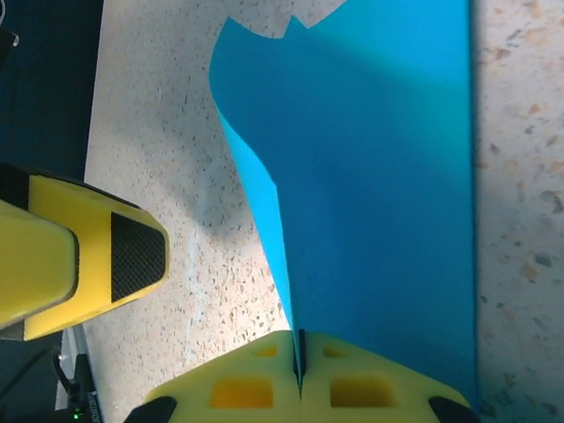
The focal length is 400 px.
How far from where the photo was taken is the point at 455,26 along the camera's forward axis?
85 millimetres

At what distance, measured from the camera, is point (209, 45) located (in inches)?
8.28

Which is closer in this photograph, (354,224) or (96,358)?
(354,224)

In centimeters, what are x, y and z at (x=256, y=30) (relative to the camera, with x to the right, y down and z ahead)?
(-1.0, -7.6, 16.7)

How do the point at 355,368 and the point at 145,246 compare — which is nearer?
the point at 355,368

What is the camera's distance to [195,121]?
0.727ft

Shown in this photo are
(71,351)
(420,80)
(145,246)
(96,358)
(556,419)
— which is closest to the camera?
(556,419)

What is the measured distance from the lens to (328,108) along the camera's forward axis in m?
0.12

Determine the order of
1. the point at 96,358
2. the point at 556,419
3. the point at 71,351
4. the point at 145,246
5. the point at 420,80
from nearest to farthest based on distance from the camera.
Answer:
the point at 556,419 → the point at 420,80 → the point at 145,246 → the point at 96,358 → the point at 71,351

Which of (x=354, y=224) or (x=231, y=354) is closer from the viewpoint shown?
(x=231, y=354)

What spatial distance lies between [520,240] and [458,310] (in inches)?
0.76

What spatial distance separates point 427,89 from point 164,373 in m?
0.22

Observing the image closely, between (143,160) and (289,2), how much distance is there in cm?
19.9

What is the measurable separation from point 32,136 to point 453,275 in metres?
0.65

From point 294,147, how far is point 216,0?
12.2cm

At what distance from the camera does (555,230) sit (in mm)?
69

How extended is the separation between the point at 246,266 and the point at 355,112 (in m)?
0.08

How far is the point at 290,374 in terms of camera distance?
7.0 centimetres

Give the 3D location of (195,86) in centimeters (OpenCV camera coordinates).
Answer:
(-4.8, -7.0, 22.5)

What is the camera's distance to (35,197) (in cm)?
13.8

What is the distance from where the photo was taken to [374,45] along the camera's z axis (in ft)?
0.34

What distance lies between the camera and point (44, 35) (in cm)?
55.4

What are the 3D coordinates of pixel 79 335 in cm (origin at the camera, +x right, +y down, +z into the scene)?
(-25.6, 15.6, 51.8)
